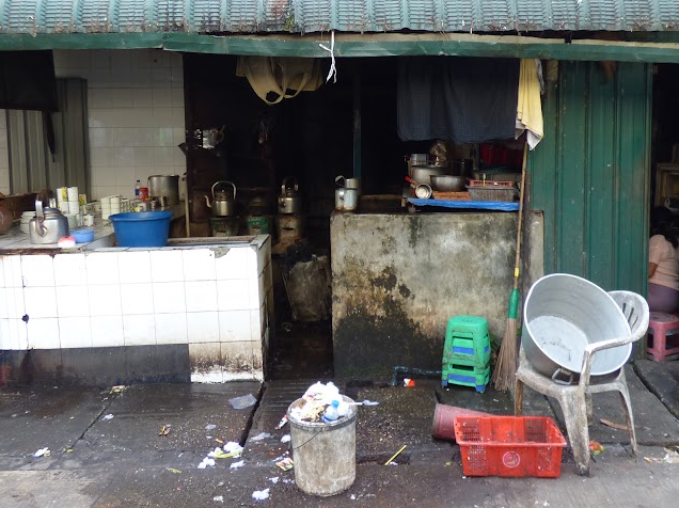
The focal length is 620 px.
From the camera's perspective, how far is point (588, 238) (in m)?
6.15

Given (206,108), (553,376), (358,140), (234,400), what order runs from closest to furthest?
(553,376), (234,400), (358,140), (206,108)

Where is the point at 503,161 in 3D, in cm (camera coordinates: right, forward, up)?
(179, 659, 101)

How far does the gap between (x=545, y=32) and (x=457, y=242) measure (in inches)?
84.0

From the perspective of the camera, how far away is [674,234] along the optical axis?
24.0 feet

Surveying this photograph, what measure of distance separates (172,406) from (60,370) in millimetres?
1305

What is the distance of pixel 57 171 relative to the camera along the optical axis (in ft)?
29.2

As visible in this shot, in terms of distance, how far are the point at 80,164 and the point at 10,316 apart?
11.2ft

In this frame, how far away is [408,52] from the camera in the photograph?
16.2ft

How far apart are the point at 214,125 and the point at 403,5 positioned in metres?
4.54

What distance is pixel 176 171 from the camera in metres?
8.91

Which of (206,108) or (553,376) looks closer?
(553,376)

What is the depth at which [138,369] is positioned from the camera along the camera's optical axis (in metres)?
6.23

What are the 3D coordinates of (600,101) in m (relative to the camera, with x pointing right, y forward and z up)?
(2.60, 5.93, 1.51)

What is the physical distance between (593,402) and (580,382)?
1380 millimetres

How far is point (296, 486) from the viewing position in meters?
4.47

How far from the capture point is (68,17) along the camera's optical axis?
496cm

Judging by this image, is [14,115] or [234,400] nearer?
[234,400]

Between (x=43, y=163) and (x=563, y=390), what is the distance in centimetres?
758

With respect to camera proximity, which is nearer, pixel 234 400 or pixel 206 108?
pixel 234 400

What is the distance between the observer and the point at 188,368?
622 centimetres

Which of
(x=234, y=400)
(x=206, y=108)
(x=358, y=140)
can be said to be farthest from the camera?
(x=206, y=108)

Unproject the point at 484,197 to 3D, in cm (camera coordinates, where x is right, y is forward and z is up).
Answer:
(145, 609, 57)
